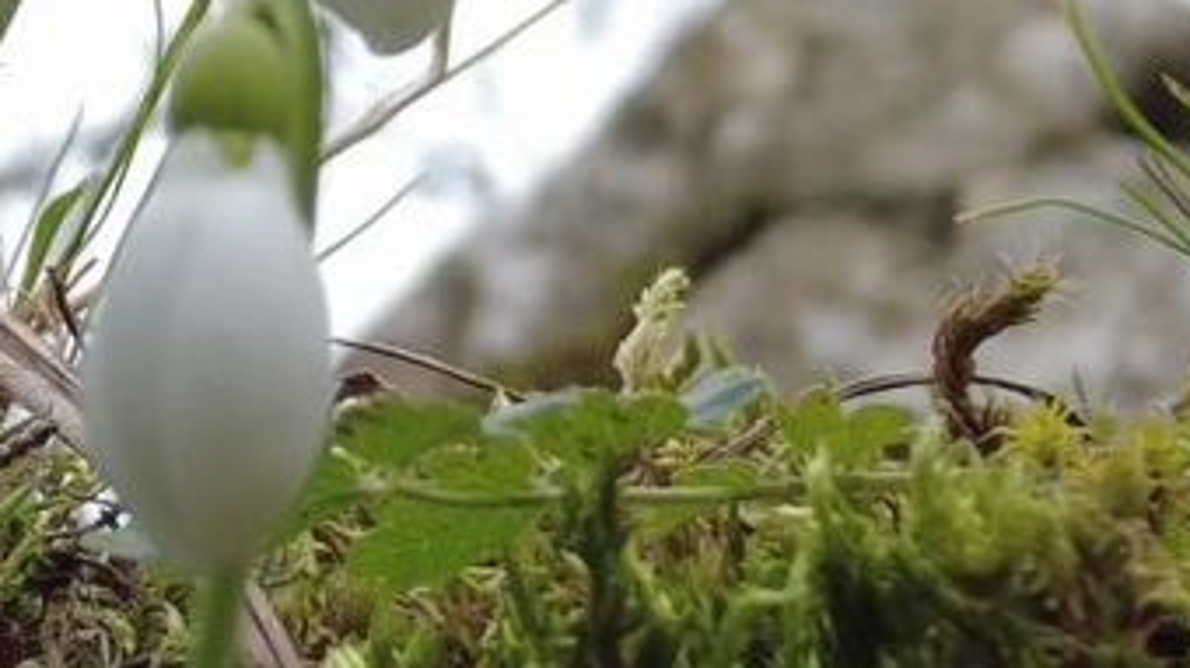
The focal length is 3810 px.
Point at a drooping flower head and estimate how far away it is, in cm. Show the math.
Pixel: (211, 323)
Edge pixels: (197, 568), (239, 8)
Apparent span = √((239 − 197)² + (568 − 8)²) = 562 px
Physical span ≈ 3.0 cm
Distance = focal length × physical span ÷ apparent span = 3810 × 3.0 ÷ 562 = 20.3 cm
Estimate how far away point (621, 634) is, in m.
0.268
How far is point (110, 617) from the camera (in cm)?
32.2
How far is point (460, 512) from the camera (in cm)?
27.1
